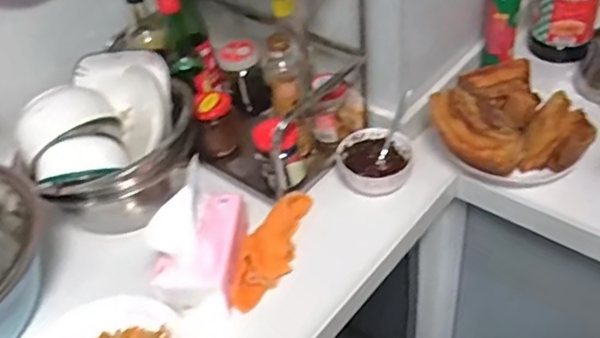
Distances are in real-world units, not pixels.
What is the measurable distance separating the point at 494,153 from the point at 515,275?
0.274 m

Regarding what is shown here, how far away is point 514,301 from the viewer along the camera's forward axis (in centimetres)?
103.6

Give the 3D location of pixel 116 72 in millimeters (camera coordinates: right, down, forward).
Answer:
(-290, -152, 960)

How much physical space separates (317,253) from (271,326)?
15.3cm

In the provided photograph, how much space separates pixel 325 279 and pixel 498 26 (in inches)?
20.30

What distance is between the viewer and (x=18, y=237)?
77.7cm

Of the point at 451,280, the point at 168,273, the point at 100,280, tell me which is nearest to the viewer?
the point at 168,273

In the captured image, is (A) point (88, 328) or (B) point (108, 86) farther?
(B) point (108, 86)

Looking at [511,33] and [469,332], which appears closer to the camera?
[511,33]

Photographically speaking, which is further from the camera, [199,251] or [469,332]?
[469,332]

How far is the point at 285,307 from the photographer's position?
1047mm

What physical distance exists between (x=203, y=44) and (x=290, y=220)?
382 mm

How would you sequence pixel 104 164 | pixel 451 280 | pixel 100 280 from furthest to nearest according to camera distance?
1. pixel 451 280
2. pixel 100 280
3. pixel 104 164

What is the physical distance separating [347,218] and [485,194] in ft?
0.725

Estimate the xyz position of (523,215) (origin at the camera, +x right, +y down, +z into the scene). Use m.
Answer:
(0.322, 0.067, 0.880)

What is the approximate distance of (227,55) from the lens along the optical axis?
106.3 cm

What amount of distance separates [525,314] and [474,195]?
265 mm

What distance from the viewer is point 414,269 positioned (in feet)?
3.674

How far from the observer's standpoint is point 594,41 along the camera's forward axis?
101.7 centimetres

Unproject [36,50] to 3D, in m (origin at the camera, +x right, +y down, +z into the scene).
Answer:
(-0.429, -0.193, 0.991)

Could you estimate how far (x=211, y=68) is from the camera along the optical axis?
1.066 metres

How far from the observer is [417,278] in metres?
1.128

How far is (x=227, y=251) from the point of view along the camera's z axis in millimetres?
784
